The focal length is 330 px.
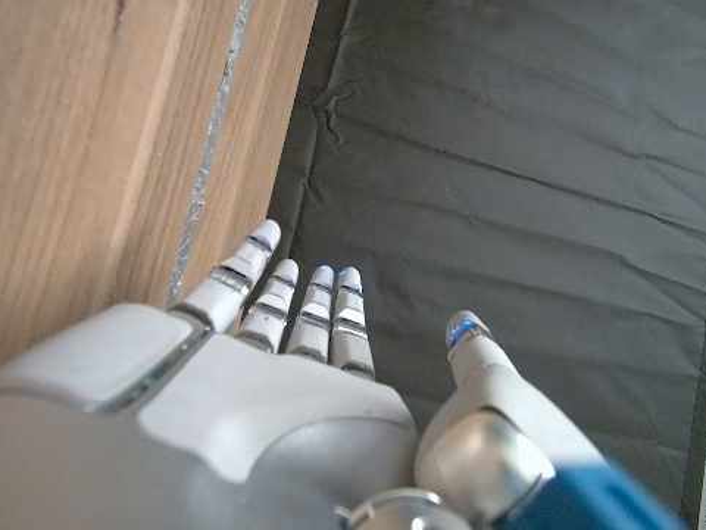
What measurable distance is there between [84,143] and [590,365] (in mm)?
684

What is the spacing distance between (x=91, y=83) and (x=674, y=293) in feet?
2.660

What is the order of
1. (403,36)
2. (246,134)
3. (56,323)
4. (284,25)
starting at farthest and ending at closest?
1. (403,36)
2. (284,25)
3. (246,134)
4. (56,323)

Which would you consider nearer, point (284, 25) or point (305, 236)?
point (284, 25)

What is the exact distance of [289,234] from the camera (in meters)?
0.520

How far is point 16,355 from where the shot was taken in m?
0.132

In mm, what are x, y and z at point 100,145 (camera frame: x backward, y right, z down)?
(-154, -115, -50)

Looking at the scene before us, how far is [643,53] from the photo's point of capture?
1.993 ft

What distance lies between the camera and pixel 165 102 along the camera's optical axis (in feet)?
0.644

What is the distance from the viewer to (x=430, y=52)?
571 mm

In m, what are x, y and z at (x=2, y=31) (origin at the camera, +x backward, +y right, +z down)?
(-0.105, -0.107, -0.066)

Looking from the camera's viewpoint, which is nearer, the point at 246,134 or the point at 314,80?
the point at 246,134

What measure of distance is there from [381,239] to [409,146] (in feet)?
0.498

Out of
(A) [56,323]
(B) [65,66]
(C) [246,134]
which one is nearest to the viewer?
(B) [65,66]

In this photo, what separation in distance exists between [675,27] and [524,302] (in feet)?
1.851

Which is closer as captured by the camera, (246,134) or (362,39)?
(246,134)

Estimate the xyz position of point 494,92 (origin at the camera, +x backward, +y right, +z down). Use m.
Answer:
(-0.575, 0.245, -0.274)

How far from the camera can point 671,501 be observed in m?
0.540

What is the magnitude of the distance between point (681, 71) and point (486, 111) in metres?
0.389

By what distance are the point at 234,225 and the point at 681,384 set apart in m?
0.766

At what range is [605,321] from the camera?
1.821ft

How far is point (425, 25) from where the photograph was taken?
57.5 centimetres

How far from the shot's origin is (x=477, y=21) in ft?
1.918
